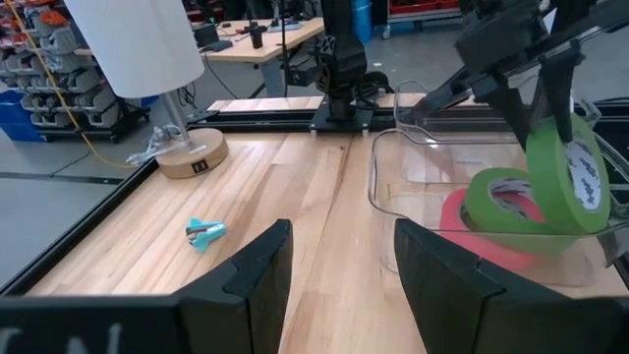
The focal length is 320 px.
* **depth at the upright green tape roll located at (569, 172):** 304 mm
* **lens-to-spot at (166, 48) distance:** 491 mm
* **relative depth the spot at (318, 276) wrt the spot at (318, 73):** -217 mm
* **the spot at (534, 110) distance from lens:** 311 mm
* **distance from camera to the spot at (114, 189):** 589 mm
